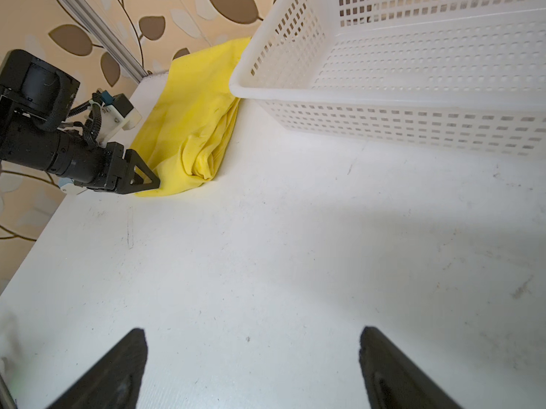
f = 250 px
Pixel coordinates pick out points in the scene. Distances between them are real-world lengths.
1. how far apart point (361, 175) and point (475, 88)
~0.151 m
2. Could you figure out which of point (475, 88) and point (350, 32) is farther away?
Point (350, 32)
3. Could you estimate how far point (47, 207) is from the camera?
~0.623 m
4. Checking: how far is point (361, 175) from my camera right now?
~0.302 m
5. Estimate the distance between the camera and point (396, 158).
~0.297 m
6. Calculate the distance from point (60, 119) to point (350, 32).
~0.446 m
